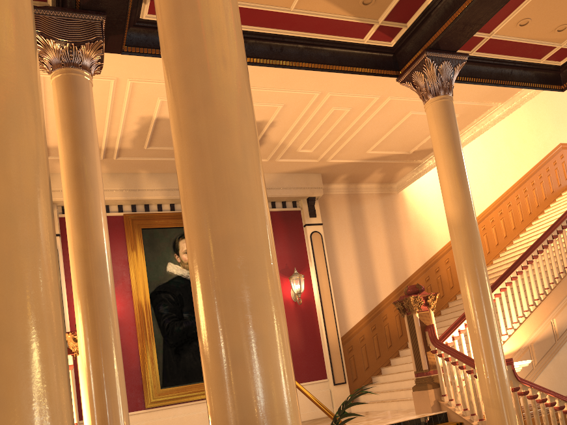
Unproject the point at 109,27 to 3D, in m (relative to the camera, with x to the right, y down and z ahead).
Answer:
(-1.70, -1.75, 5.98)

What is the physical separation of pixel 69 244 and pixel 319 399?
6.70 metres

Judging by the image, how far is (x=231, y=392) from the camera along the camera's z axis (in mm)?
1986

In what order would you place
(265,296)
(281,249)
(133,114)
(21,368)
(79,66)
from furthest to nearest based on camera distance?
(281,249) > (133,114) > (79,66) > (265,296) > (21,368)

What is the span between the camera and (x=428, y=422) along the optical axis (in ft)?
22.5

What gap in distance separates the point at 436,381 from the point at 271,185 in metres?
5.31

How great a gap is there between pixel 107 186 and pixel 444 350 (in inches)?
248

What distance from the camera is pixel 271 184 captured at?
11.2 metres

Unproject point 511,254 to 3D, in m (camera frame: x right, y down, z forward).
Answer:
(5.25, 0.95, 12.76)

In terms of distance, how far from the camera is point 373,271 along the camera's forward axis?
1208cm

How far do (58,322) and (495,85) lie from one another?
8.19 m

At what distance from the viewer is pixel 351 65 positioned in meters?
7.42

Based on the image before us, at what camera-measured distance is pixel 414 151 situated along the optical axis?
1135 cm

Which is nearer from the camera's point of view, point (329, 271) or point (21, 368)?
point (21, 368)

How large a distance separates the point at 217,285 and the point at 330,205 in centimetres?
1023

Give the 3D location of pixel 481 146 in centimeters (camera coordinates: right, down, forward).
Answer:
(494, -165, 1438)

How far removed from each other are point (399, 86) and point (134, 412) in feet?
21.9

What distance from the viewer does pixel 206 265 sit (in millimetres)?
2142

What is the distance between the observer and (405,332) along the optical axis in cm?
1184

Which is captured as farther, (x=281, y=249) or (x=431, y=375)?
(x=281, y=249)

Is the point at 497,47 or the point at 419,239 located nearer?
the point at 497,47

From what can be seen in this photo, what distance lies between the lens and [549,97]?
52.1 ft

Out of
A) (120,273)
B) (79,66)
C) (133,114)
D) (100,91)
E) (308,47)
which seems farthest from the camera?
(120,273)
